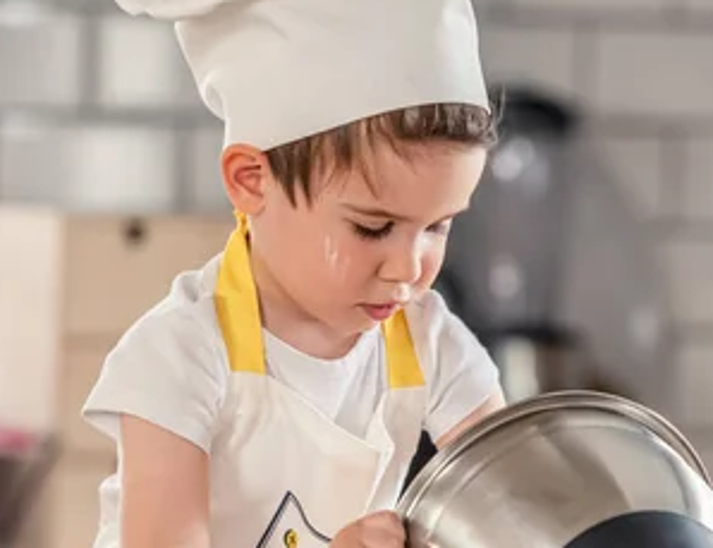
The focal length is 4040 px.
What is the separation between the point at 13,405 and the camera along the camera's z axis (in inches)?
171

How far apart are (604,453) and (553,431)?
1.2 inches

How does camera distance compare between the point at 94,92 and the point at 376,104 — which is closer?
the point at 376,104

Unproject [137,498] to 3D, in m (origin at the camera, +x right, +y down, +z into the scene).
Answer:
(-0.13, 0.14, 2.46)

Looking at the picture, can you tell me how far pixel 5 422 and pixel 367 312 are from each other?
73.5 inches

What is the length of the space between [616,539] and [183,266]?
216 centimetres

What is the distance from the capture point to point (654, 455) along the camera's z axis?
7.10 feet

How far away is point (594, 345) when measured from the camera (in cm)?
495

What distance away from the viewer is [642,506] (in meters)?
2.10

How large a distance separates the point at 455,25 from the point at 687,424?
263 cm

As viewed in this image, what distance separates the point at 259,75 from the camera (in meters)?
2.47

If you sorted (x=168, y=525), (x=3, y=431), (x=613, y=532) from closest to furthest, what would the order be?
(x=613, y=532) < (x=168, y=525) < (x=3, y=431)

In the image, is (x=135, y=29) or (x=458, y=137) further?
(x=135, y=29)

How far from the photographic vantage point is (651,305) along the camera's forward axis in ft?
16.3

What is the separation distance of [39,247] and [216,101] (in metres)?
1.67

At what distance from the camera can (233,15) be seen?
2497 millimetres

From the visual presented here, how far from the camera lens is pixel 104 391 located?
249 centimetres

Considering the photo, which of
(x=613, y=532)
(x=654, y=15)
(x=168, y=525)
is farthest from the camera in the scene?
(x=654, y=15)

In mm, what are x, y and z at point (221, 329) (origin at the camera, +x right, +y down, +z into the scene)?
(-88, 36, 2631)

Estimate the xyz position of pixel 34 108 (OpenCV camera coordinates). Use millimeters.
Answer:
(-370, -190, 4654)

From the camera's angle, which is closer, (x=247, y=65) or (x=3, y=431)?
(x=247, y=65)

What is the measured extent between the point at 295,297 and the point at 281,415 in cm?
9

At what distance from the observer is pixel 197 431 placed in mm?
2510
